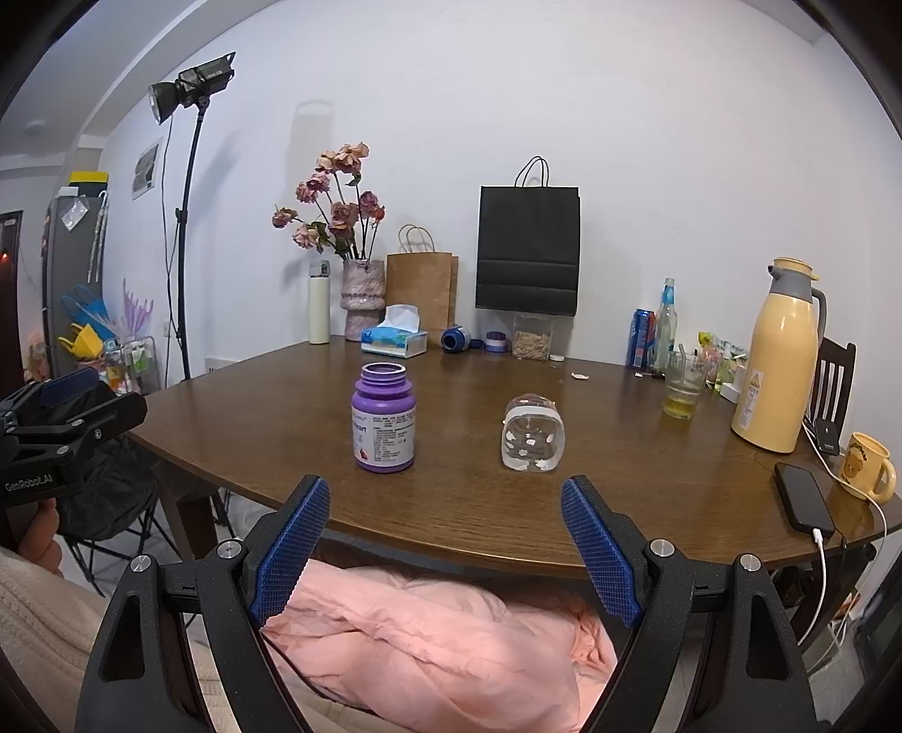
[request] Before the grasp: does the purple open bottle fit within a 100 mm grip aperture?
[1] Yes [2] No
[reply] [1] Yes
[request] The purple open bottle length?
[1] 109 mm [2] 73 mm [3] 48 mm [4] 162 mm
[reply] [1] 109 mm
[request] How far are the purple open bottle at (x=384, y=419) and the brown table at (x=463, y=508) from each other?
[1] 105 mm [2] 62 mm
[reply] [1] 105 mm
